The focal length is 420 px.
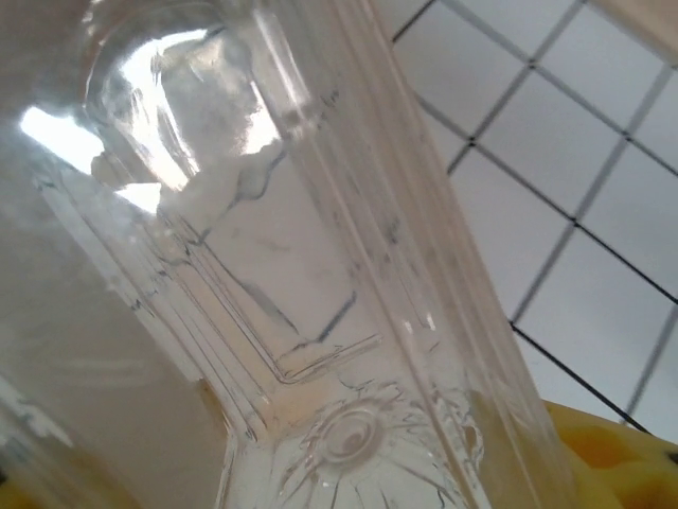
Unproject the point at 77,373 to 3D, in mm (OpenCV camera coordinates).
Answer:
(-150, 67, 240)

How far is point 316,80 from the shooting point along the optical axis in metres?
0.311

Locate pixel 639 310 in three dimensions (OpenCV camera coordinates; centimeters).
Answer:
(22.4, 3.9, 30.7)

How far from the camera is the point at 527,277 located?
300mm

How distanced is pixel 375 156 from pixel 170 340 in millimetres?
186

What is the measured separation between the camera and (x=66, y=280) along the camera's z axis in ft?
0.822

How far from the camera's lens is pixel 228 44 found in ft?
1.001

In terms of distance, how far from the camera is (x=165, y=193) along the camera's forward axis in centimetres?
27.2

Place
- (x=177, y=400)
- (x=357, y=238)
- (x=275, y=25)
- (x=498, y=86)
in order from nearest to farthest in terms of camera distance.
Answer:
1. (x=177, y=400)
2. (x=357, y=238)
3. (x=275, y=25)
4. (x=498, y=86)

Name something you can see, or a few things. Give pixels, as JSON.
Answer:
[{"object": "clear ribbed plastic bottle", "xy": [318, 265]}]

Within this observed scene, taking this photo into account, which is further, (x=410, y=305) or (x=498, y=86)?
(x=498, y=86)

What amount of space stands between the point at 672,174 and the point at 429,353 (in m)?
0.263

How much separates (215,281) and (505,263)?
20.1 cm

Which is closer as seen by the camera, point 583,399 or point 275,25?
point 583,399

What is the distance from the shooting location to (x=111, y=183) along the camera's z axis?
0.268 meters

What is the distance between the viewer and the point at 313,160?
295 mm

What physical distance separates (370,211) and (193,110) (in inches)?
5.57

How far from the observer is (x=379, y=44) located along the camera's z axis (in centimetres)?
33.2
